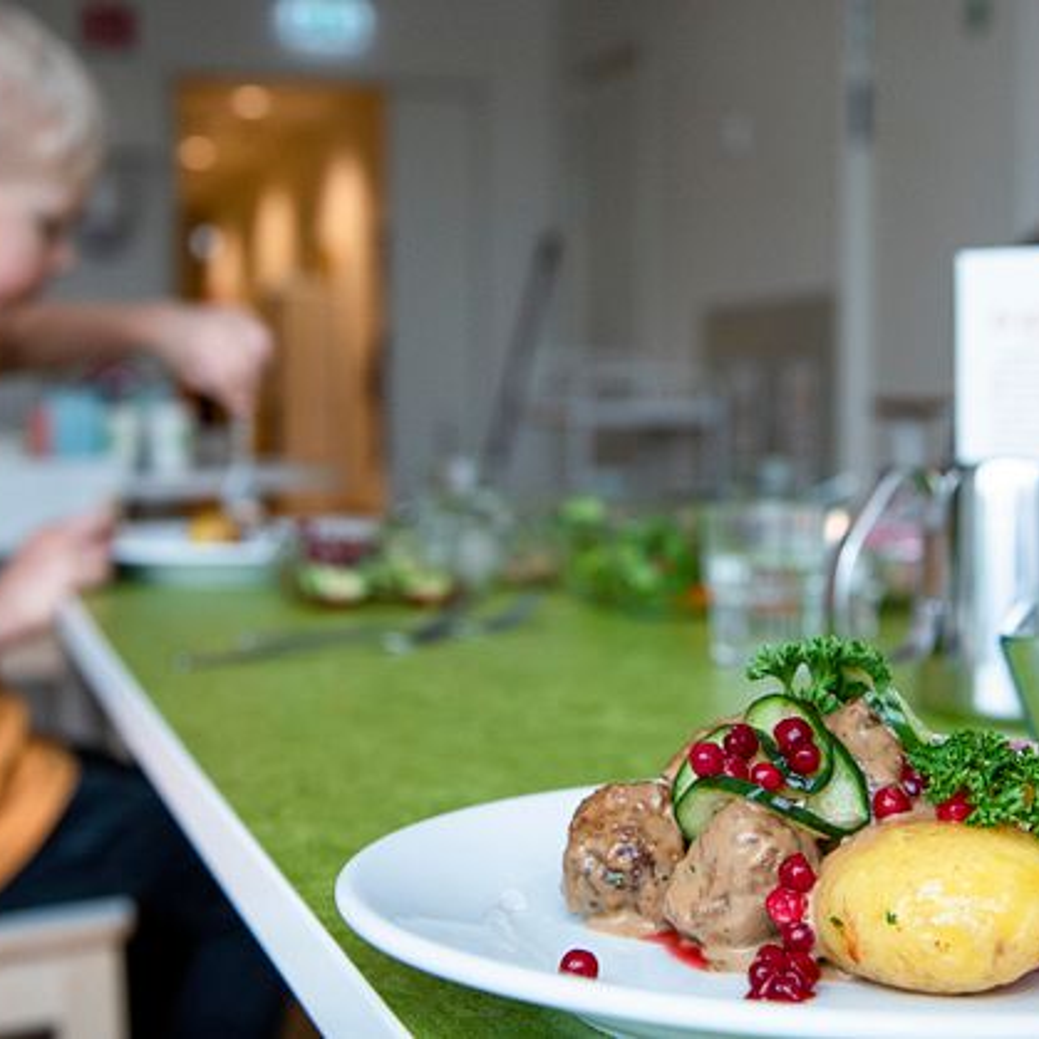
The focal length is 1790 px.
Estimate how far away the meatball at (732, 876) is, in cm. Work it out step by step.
Opposite edges: (789, 822), (711, 967)
True span ≈ 5.1 cm
Apparent span = √((789 - 711)² + (967 - 822)²) = 165 px
Distance from the camera = focal length × true span / apparent span = 1790 × 5.1 / 165 = 55.3 cm
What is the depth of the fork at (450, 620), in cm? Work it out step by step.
Opposite edges: (380, 641), (538, 606)
True span ≈ 14.7 cm
Apparent span = √((538 - 380)² + (641 - 606)²) = 162 px
Distance from the camera = focal length × true span / apparent span = 1790 × 14.7 / 162 = 162.4 cm
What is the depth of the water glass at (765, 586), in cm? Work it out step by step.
Opposite edges: (739, 502), (739, 672)
True span ≈ 13.5 cm
Apparent span = 672 - 502 = 170 px
Distance from the camera = focal length × true span / apparent span = 1790 × 13.5 / 170 = 142.1 cm
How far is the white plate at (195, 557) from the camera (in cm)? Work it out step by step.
Opposite edges: (113, 544), (282, 557)
True span ≈ 20.0 cm
Apparent span = √((282 - 113)² + (557 - 544)²) = 169 px
Distance from the camera = focal length × true span / apparent span = 1790 × 20.0 / 169 = 211.8 cm
